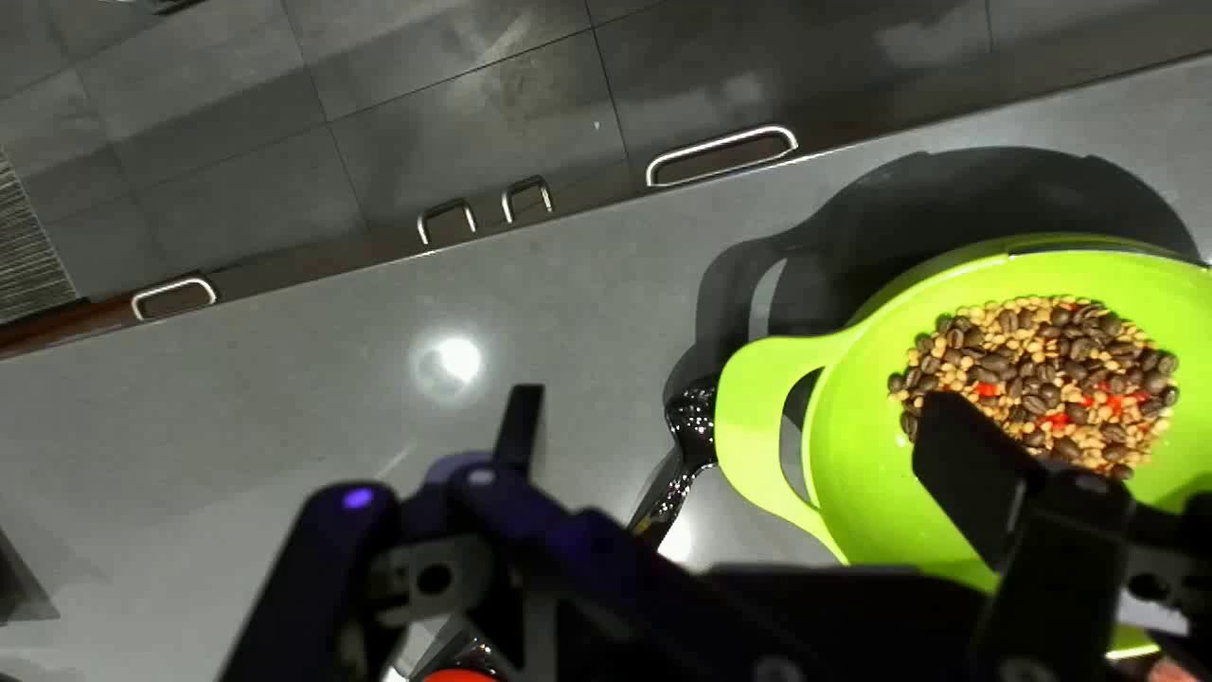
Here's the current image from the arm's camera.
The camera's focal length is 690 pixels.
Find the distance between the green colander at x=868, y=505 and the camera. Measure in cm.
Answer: Estimated at 34.9 centimetres.
